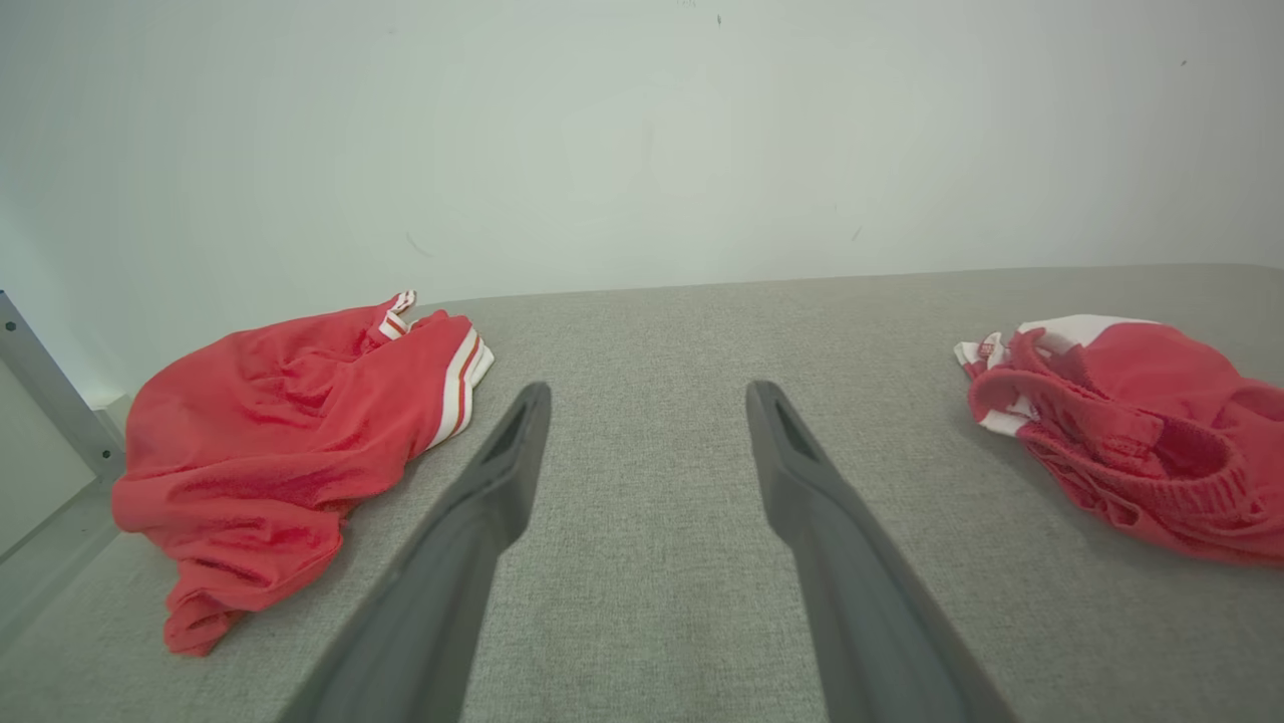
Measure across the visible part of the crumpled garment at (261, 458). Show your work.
Real size ≈ 22.4 cm
Endpoints: (147, 537), (467, 318)
Size in pixels = √((467 − 147)² + (537 − 318)²) = 388 px
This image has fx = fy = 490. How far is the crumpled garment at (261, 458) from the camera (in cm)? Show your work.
Depth = focal length × real size / size in pixels = 490 × 22.4 / 388 = 28.3 cm
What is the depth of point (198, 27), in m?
0.53
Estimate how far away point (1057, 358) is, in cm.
25.5
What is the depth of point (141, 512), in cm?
21.3
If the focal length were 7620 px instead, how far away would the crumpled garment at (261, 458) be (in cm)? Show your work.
Depth = focal length × real size / size in pixels = 7620 × 22.4 / 388 = 439.9 cm
